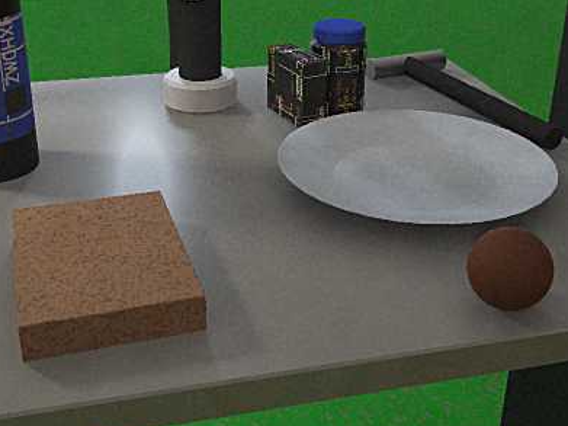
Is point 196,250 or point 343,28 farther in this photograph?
point 343,28

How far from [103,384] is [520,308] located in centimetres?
28.7

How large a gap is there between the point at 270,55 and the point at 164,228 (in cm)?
35.0

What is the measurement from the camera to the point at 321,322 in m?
0.576

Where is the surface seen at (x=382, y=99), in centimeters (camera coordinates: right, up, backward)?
(12.0, 13.7, -98.0)

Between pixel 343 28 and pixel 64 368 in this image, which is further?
pixel 343 28

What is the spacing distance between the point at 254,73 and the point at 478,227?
1.510 ft

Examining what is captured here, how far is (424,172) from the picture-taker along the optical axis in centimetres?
78.8

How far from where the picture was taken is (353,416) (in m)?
1.666

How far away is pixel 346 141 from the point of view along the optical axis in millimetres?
840

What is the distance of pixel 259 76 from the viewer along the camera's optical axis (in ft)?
3.454

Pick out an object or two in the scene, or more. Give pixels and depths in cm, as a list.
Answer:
- plate (417,166): 80.0 cm
- hammer (464,93): 94.5 cm

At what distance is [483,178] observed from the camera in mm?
779

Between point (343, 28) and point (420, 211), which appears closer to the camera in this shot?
point (420, 211)

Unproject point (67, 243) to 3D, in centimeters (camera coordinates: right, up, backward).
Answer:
(-16.3, -2.3, -61.0)

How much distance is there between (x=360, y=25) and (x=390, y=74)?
16.3 centimetres

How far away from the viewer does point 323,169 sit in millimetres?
783

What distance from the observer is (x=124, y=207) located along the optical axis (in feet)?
2.175
